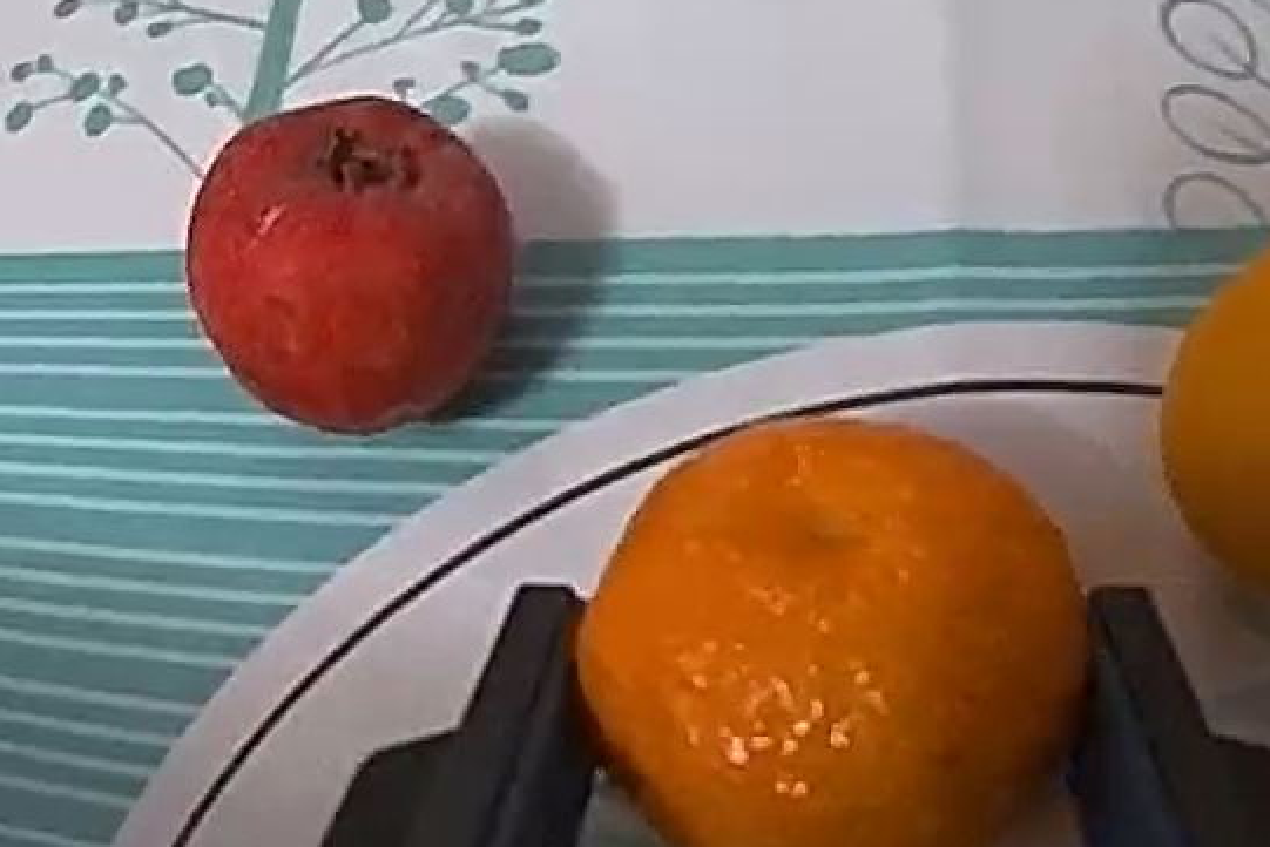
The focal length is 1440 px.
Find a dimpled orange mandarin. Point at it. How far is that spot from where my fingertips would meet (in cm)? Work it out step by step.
Where the fingertips would meet: at (841, 644), depth ~ 12.9 cm
Dimpled orange mandarin: at (829, 641), depth ~ 10.0 cm
Ahead = object depth - fingertip depth = 10.0 - 12.9 = -2.9 cm
Right of the fingertips ~ -0.1 cm
Down from the fingertips ~ -0.8 cm
Straight-line distance = sqrt(ahead**2 + right**2 + down**2) = sqrt((-2.9)**2 + (-0.1)**2 + (-0.8)**2) = 3.0 cm
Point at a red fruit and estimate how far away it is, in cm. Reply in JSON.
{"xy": [348, 249], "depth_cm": 12.6}
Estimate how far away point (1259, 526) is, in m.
0.115
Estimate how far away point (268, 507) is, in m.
0.145
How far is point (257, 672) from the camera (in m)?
0.136
